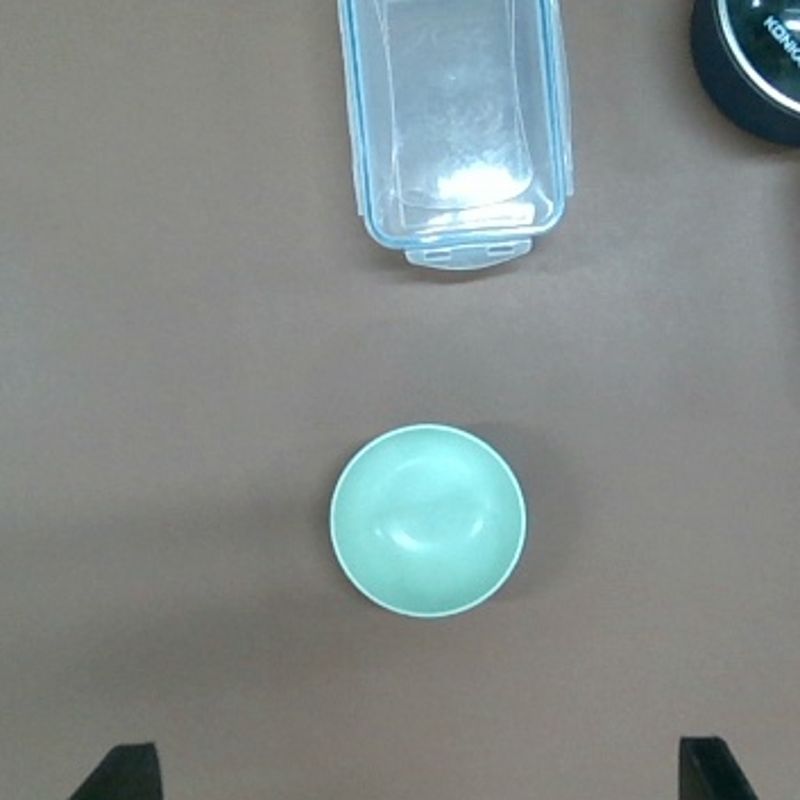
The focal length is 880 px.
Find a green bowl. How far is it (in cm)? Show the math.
Pixel: (424, 501)
Endpoints: (428, 424), (428, 617)
Size in the image = 617 − 424 = 193 px
Real size ≈ 13.5 cm
Depth = focal length × real size ÷ size in the image = 880 × 13.5 ÷ 193 = 61.6 cm
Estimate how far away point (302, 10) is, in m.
0.619
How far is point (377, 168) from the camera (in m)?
0.589
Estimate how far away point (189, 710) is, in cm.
65.9
